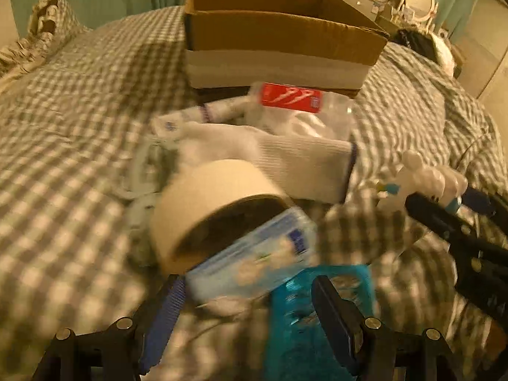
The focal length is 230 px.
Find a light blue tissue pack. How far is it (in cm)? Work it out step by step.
Location: (253, 259)
Edges: (197, 301), (313, 228)
Span in the image = √((313 − 197)² + (301 − 228)²) = 137 px
True span ≈ 7.5 cm
Distance from the camera = focal length × true span ÷ span in the image = 230 × 7.5 ÷ 137 = 12.6 cm
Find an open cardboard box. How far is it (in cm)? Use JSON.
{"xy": [278, 30], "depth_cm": 14.8}
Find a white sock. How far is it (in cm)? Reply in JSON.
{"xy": [293, 159], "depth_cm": 14.2}
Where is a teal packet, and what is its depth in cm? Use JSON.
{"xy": [312, 340], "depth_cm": 11.5}
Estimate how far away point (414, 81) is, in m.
0.318
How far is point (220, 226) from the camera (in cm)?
12.6
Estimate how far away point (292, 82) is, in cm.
21.1
